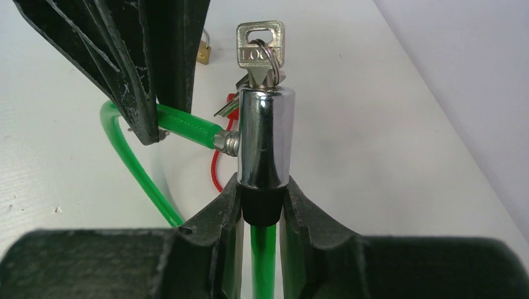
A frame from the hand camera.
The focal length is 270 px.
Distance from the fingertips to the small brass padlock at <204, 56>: 285 millimetres.
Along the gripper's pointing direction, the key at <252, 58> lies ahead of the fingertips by 7 millimetres.
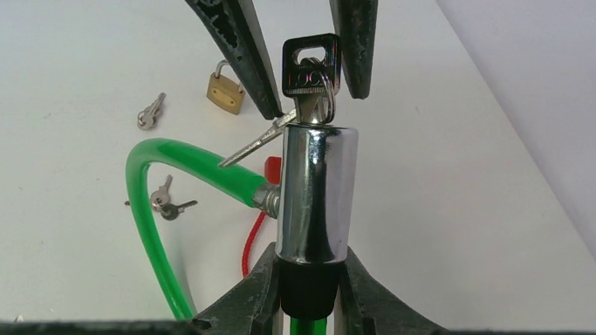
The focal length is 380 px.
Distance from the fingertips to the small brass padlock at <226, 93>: 274 millimetres.
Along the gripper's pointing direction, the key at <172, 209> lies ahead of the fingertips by 122 millimetres.
